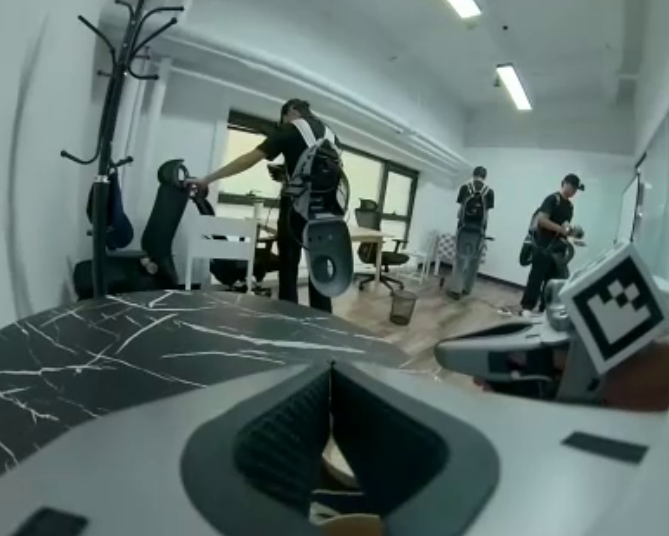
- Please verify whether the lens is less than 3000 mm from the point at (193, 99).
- Yes
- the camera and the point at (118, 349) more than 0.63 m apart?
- No
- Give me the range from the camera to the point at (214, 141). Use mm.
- 2045 mm
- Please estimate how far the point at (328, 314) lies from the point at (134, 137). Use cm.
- 197.2 cm
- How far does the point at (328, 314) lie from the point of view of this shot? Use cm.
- 66.4 cm
